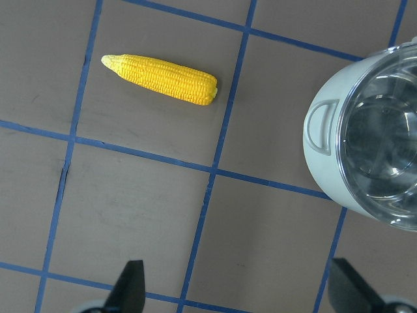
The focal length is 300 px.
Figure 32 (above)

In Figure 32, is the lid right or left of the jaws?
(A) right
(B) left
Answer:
(A)
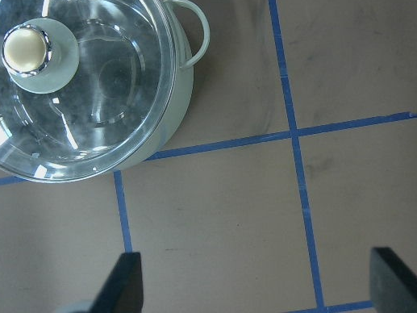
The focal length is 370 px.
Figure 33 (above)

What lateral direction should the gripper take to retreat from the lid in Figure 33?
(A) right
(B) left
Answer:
(A)
